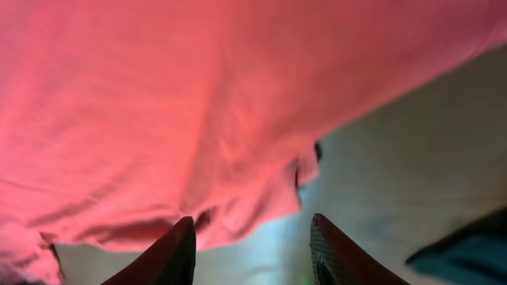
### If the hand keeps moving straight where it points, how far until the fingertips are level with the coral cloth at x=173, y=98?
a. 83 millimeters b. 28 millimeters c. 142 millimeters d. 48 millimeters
c

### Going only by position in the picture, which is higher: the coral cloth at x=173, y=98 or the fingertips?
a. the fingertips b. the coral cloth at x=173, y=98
b

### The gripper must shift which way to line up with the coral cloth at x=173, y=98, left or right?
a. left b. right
a

